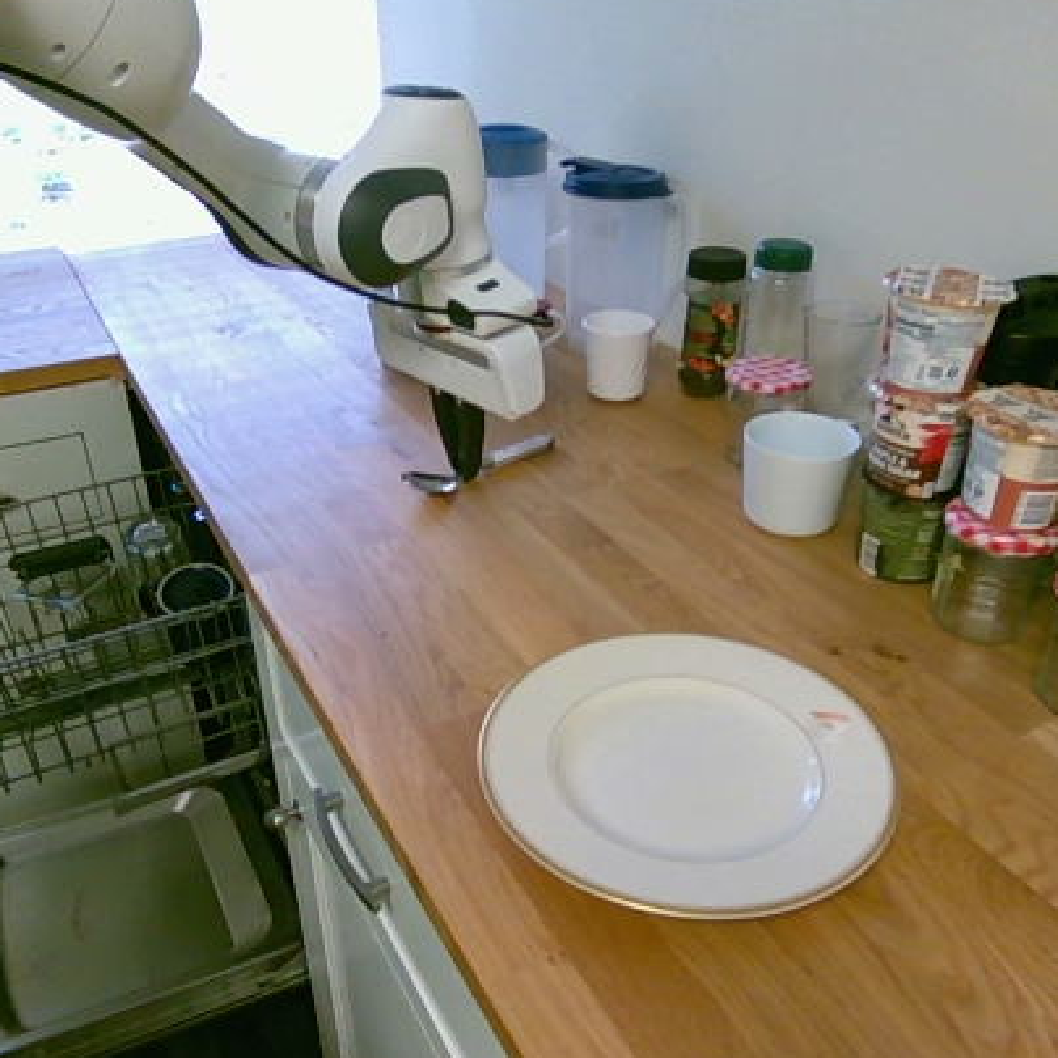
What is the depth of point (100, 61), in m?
0.53
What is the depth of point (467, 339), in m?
0.83
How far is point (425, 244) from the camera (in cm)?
75.5
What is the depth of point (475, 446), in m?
0.95
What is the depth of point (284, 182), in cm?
74.6
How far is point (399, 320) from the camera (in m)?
0.92
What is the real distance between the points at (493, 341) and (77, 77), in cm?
36.5
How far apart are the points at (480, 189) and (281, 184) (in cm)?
15.7
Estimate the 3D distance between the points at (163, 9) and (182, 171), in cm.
18.3
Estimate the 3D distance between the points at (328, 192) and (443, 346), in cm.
19.4
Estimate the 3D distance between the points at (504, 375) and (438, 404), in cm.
13.5
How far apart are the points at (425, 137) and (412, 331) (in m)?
0.20
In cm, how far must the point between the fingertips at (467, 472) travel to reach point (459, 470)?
0.8
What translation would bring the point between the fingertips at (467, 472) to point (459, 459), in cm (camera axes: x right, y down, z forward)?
-0.7, -1.2, -0.9
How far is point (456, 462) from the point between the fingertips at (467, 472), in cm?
1.7
